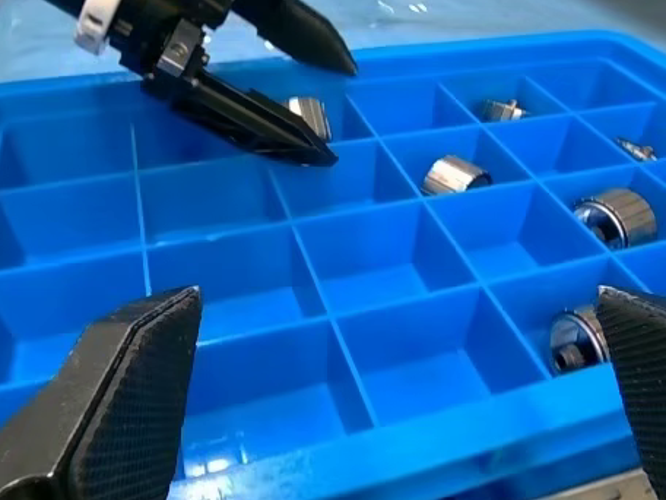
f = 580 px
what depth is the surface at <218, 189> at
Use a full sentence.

The distance from the camera to the surface at <218, 189> is 0.248 meters.

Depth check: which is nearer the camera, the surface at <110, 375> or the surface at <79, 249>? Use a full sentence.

Of the surface at <110, 375> and the surface at <79, 249>, the lower depth value goes to the surface at <110, 375>.

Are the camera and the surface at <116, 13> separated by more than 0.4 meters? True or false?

false

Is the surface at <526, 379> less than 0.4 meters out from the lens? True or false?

true

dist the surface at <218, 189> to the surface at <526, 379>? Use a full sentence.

The actual distance between the surface at <218, 189> and the surface at <526, 379> is close to 0.146 meters.

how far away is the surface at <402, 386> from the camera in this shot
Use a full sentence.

The depth at the surface at <402, 386> is 0.199 meters.

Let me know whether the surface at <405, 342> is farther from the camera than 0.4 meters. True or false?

false

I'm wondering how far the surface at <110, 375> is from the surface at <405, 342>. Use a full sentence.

The estimated distance from the surface at <110, 375> to the surface at <405, 342> is 0.142 meters.

